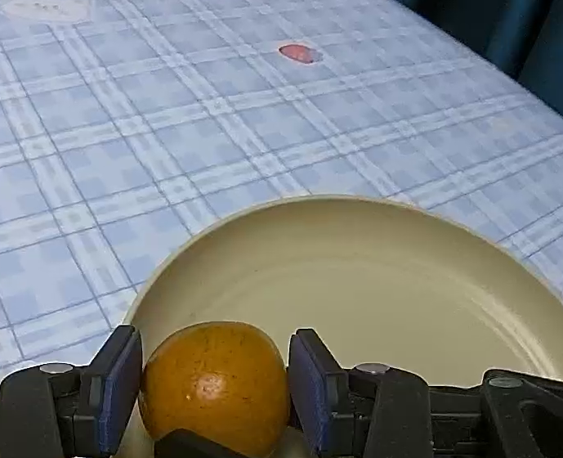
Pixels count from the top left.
> Depth check: which is nearer the camera, the cream plate @ x=386, y=234 or the small orange @ x=215, y=385?
the small orange
> From the cream plate @ x=386, y=234, how far is pixel x=74, y=285? Roughly is fine.
129mm
> Q: distance between the small orange @ x=215, y=385 and pixel x=471, y=32? Roughly is fine.
553mm
> Tell me how much more distant pixel x=471, y=32 is than pixel x=170, y=78. Roughly is fine.
261mm
